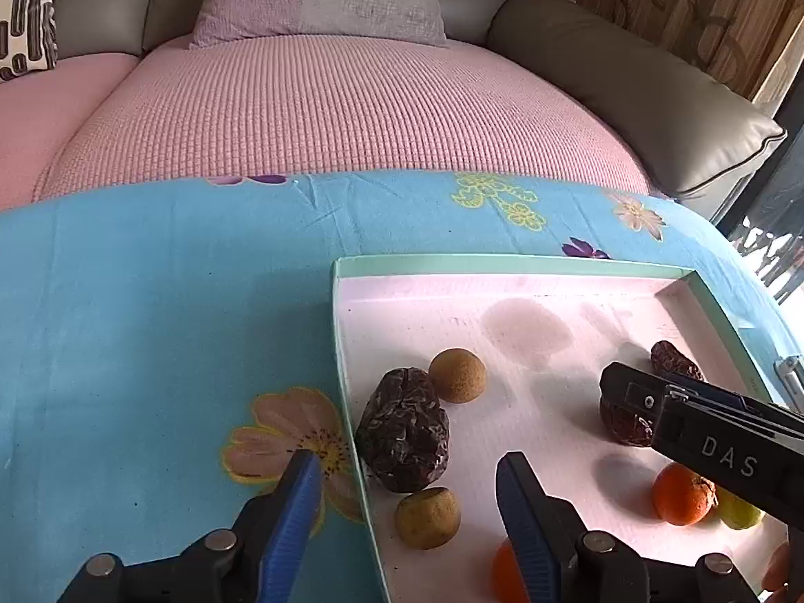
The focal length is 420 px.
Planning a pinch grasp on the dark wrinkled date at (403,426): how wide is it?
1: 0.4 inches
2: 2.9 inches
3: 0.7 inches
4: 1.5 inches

4

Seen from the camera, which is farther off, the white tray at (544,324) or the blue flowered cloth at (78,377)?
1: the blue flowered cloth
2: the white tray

2

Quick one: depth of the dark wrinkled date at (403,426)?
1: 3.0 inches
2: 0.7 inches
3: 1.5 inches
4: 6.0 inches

4

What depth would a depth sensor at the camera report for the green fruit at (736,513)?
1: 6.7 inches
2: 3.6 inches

1

